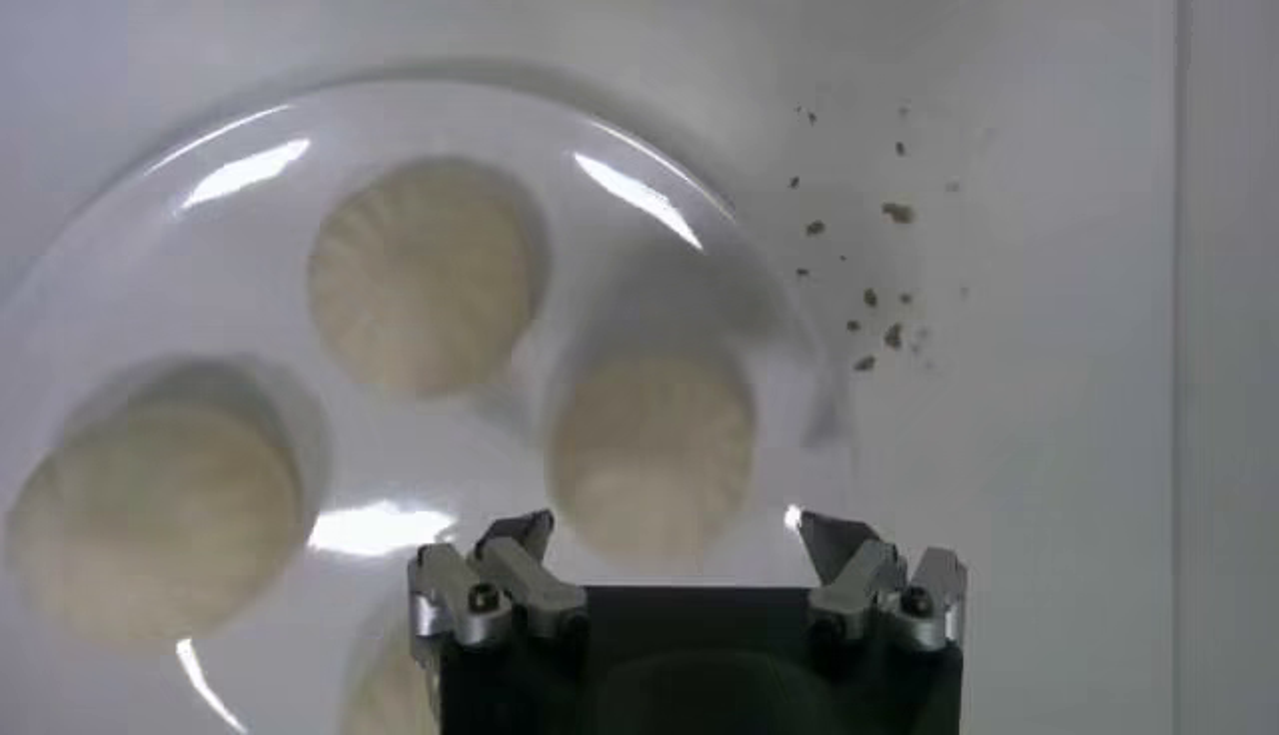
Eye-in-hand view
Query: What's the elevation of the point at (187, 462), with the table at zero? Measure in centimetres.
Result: 4.2 centimetres
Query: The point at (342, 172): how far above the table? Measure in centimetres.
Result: 1.9 centimetres
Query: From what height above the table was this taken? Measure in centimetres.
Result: 27.7 centimetres
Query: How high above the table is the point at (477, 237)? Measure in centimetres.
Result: 3.8 centimetres
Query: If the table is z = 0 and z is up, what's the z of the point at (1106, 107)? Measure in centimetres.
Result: 0.0 centimetres
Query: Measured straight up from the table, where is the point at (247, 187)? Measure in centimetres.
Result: 2.1 centimetres
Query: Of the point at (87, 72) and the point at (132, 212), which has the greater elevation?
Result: the point at (132, 212)
